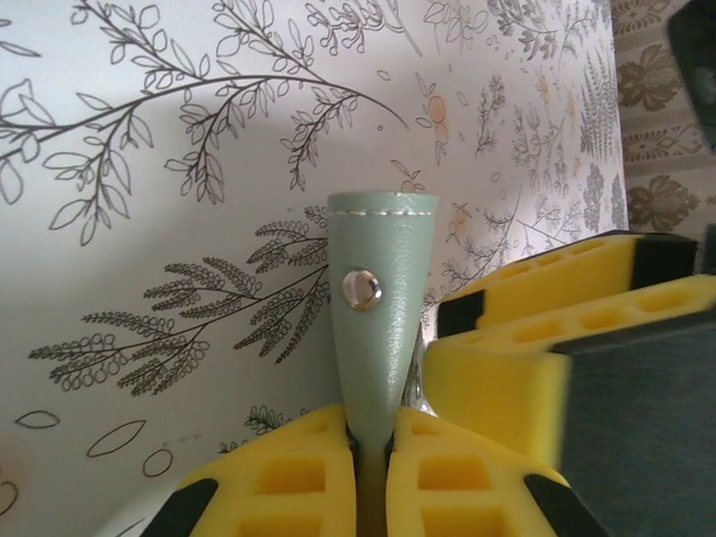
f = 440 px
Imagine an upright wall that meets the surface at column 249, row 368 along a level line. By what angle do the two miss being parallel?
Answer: 90°
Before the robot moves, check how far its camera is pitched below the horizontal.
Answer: 42°
